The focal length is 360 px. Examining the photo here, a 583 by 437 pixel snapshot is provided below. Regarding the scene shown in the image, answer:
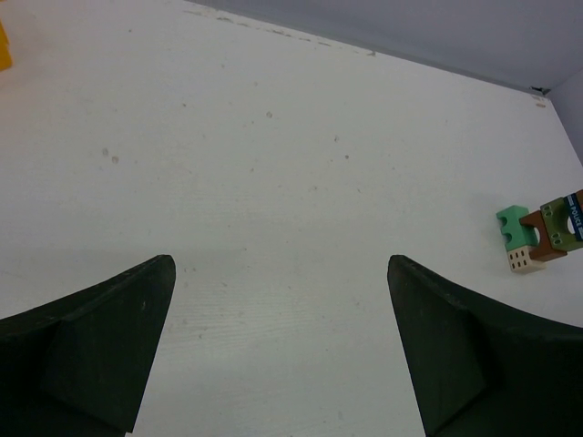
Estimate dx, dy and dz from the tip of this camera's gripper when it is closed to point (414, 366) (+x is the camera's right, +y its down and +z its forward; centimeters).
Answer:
(4.8, 2.5, -2.7)

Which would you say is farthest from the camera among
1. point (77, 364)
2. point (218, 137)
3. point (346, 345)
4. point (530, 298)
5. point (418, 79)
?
point (418, 79)

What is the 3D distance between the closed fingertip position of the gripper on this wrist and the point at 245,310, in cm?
19.2

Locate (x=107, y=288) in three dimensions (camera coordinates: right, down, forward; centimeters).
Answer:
(-5.6, 2.0, 10.4)

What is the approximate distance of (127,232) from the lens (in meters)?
0.314

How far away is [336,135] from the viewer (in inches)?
18.11

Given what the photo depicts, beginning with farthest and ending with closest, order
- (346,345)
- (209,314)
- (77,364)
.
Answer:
1. (346,345)
2. (209,314)
3. (77,364)

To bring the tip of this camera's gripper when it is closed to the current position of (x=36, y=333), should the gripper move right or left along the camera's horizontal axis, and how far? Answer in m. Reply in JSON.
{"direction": "left", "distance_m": 0.044}

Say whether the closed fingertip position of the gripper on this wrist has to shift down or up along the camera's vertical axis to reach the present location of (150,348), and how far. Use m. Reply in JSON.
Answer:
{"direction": "down", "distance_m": 0.021}

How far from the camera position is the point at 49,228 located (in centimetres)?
29.1

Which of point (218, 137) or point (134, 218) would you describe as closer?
point (134, 218)

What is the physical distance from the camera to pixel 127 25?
1.318ft

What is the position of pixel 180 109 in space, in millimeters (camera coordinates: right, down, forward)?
(-127, -122, 385)

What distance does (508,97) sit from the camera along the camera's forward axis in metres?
0.679

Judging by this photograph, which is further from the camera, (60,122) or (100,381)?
(60,122)

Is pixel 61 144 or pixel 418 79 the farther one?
pixel 418 79

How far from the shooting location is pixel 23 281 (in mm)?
270

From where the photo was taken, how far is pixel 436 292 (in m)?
0.102

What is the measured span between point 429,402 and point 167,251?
0.876 feet

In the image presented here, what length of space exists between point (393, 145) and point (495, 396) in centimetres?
45.5

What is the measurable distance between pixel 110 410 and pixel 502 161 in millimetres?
643

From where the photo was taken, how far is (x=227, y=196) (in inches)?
14.39

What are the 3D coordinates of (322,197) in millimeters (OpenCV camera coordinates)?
(29, -28, 412)

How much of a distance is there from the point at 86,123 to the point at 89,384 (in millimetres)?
322

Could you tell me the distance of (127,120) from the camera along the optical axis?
1.169 ft

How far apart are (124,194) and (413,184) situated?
353mm

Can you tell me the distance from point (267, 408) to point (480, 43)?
685 mm
